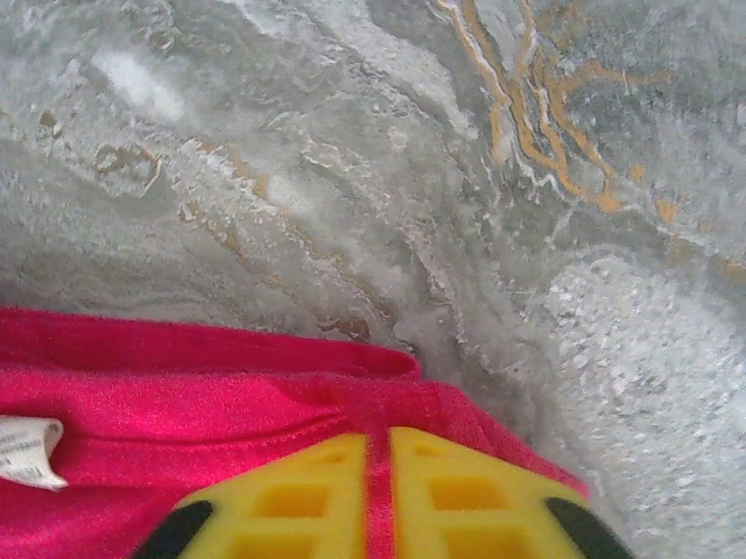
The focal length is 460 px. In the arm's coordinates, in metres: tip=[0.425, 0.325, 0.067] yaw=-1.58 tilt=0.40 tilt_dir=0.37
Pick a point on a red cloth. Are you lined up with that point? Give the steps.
Red cloth: pixel (169, 410)
Where the gripper would land: (387, 429)
Gap right in the image ≈ -0.052 m
Gap up in the image ≈ 0.005 m
Image right, in the arm's axes = (cos(yaw), sin(yaw)) = (cos(-1.58), sin(-1.58)) = (-0.009, -1.000)
Image up, in the arm's axes = (-sin(yaw), cos(yaw)) = (1.000, -0.009)
Move = gap right · image right + gap up · image up = -0.052 · (-0.009, -1.000) + 0.005 · (1.000, -0.009) = (0.005, 0.052) m
New position = tip + move = (0.425, 0.325) + (0.005, 0.052) = (0.430, 0.377) m
Length of the move = √(0.005² + 0.052²) = 0.052 m
Lined up (within 0.02 m)? 0.052 ≥ 0.02, so no
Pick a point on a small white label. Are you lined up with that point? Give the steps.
Small white label: pixel (29, 439)
Where the gripper would land: (387, 429)
Gap right in the image ≈ -0.084 m
Gap up in the image ≈ -0.002 m
Image right, in the arm's axes = (cos(yaw), sin(yaw)) = (cos(-1.58), sin(-1.58)) = (-0.009, -1.000)
Image up, in the arm's axes = (-sin(yaw), cos(yaw)) = (1.000, -0.009)
Move = gap right · image right + gap up · image up = -0.084 · (-0.009, -1.000) + (-0.002) · (1.000, -0.009) = (-0.001, 0.084) m
New position = tip + move = (0.425, 0.325) + (-0.001, 0.084) = (0.424, 0.409) m
Length of the move = √((-0.001)² + 0.084²) = 0.084 m
Lined up (within 0.02 m)? 0.084 ≥ 0.02, so no
